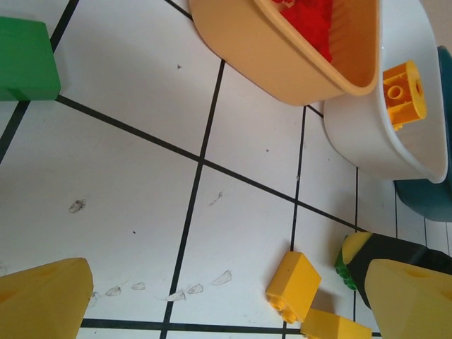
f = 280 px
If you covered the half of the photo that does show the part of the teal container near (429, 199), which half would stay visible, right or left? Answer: Left
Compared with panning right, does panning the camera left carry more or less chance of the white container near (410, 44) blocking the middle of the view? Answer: Less
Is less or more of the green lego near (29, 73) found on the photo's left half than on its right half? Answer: More
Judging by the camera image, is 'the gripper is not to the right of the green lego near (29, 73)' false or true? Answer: False
